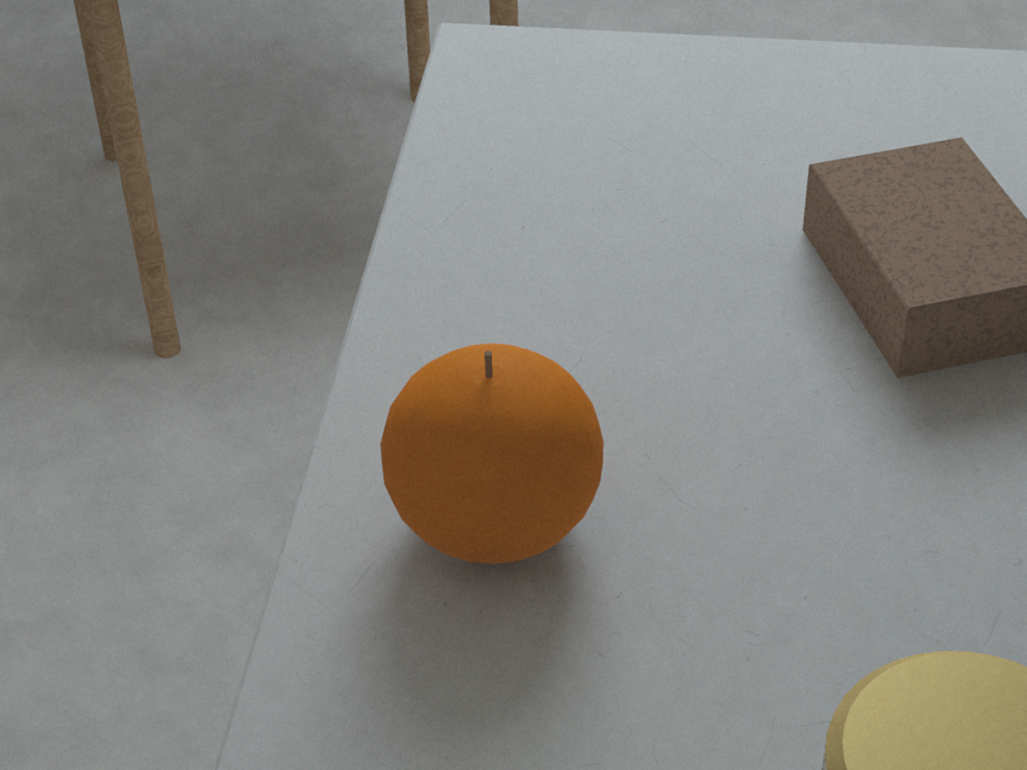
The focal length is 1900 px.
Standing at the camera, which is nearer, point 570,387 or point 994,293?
point 570,387

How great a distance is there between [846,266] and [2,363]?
1.392m

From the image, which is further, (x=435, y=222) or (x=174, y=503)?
(x=174, y=503)

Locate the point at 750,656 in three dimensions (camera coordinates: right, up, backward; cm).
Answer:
(8.0, -9.2, -64.1)

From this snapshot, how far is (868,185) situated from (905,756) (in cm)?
35.7

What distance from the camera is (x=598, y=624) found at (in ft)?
2.143

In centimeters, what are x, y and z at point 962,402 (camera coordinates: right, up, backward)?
(17.4, -0.7, -73.4)

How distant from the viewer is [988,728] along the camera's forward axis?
47.9 centimetres

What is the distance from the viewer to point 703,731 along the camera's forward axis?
0.618m

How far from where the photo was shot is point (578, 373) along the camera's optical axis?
2.465ft

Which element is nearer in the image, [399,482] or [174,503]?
[399,482]

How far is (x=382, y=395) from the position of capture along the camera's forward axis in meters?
0.744

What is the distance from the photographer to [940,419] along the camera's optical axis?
727 mm

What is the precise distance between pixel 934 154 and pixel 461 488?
287 mm

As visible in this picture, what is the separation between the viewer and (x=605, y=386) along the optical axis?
0.745 meters

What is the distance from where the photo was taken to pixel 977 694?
488 millimetres

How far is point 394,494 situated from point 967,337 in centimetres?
24.2
